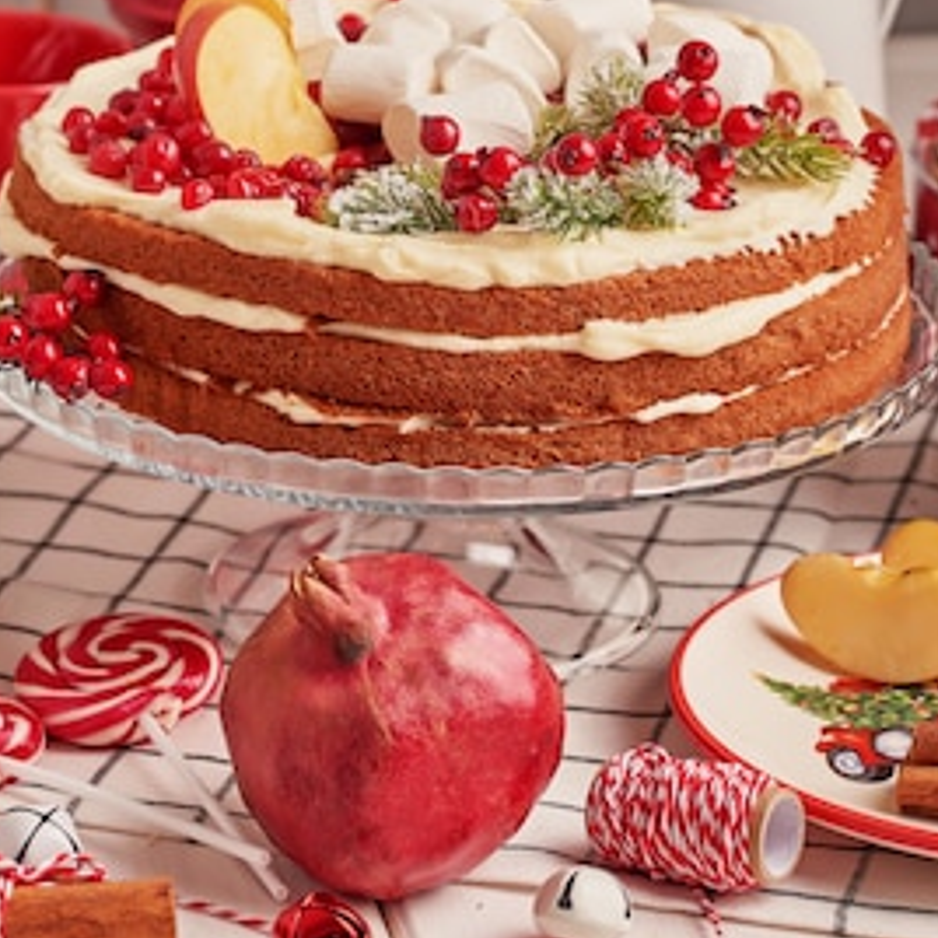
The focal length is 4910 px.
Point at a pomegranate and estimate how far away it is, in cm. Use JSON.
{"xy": [390, 722], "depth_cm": 118.5}
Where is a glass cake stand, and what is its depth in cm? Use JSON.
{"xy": [456, 505], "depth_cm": 124.7}
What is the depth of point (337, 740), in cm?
118.7
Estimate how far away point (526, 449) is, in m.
1.261
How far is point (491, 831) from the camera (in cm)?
120.3
